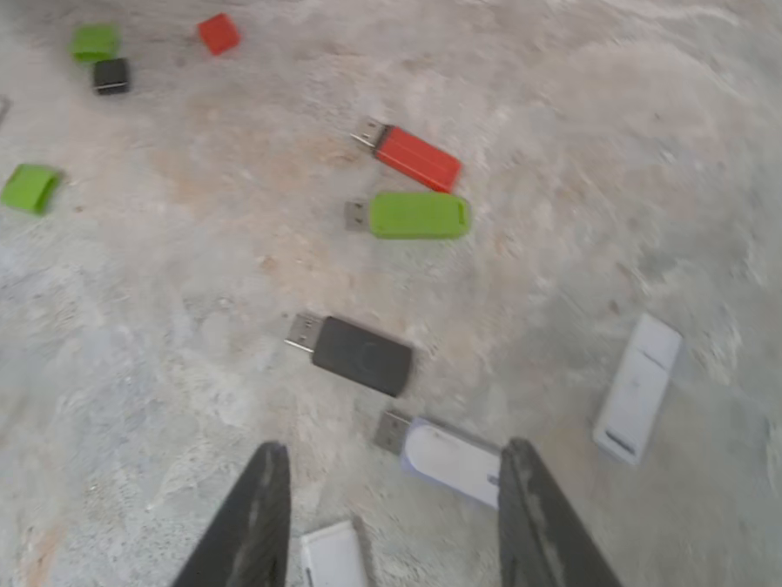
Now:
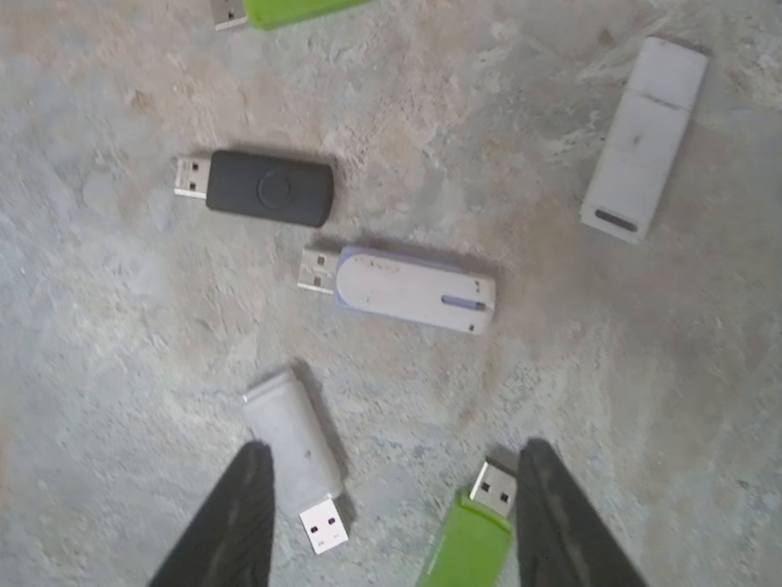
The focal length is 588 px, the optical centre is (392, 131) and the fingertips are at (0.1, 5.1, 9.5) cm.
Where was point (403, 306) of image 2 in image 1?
[457, 478]
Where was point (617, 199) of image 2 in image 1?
[621, 426]
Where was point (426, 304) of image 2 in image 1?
[476, 481]
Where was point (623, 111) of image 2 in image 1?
[627, 360]
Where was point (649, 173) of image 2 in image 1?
[643, 412]
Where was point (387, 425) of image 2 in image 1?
out of view
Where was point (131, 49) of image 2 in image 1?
[271, 224]
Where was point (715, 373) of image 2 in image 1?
out of view
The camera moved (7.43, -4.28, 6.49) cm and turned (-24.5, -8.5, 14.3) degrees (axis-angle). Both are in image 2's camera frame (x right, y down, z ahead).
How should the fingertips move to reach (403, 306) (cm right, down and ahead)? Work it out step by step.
Same point in image 1: (457, 478)
Lens distortion: small
Without the rotation = (457, 478) rotated by (24.5, 8.5, -14.3) degrees = (580, 168)
Parallax in x = 580 - 403 = 177 px
Pixels from centre = 580 - 392 = 188 px
Depth = (focal length * move right - pixels from centre * move ahead) / parallax = (588 * 7.43 - 188 * 6.49) / 177 = (4368.84 - 1220.12) / 177 = 3148.72 / 177 = 17.8 cm
Right of the camera ≈ 0.3 cm
Down from the camera ≈ 4.9 cm
Offset = (right, down, depth) - fingertips = (0.3, 4.9, 17.8) - (0.1, 5.1, 9.5) = (0.2, -0.2, 8.3) cm
Would closing now pinch that exact spot? no
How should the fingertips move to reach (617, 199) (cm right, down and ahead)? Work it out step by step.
Same point in image 1: (621, 426)
Lens distortion: small
Without the rotation = (621, 426) rotated by (24.5, 8.5, -14.3) degrees = (737, 93)
Parallax in x = 737 - 617 = 120 px
Pixels from centre = 737 - 392 = 345 px
Depth = (focal length * move right - pixels from centre * move ahead) / parallax = (588 * 7.43 - 345 * 6.49) / 120 = (4368.84 - 2239.05) / 120 = 2129.79 / 120 = 17.7 cm
Right of the camera ≈ 6.8 cm
Down from the camera ≈ 1.9 cm
Offset = (right, down, depth) - fingertips = (6.8, 1.9, 17.7) - (0.1, 5.1, 9.5) = (6.7, -3.2, 8.2) cm
Would closing now pinch that exact spot? no
